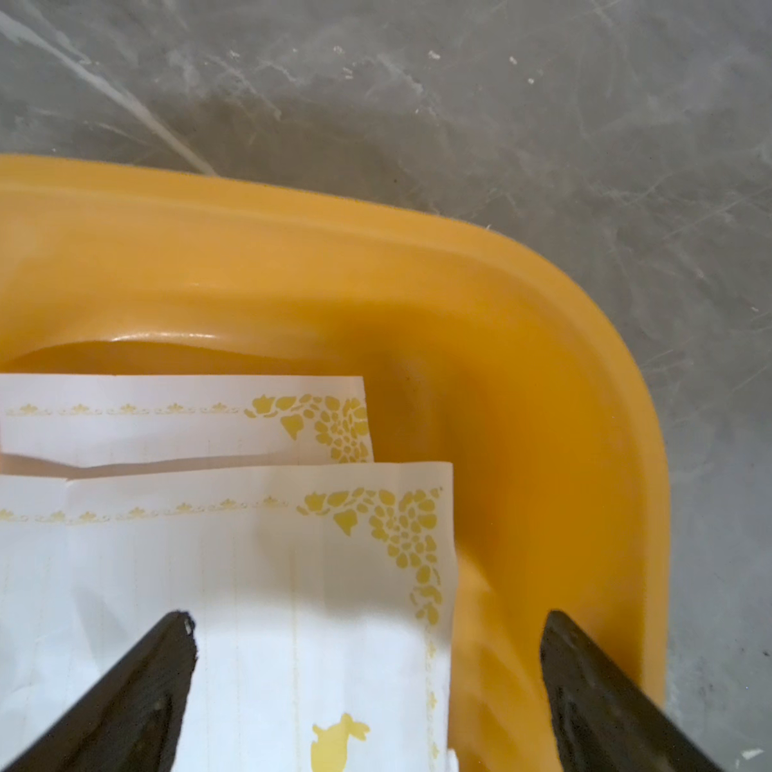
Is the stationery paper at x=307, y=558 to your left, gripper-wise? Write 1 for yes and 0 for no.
1
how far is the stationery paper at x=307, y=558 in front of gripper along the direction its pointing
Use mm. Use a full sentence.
The gripper's remaining advance to be level with the stationery paper at x=307, y=558 is 24 millimetres.
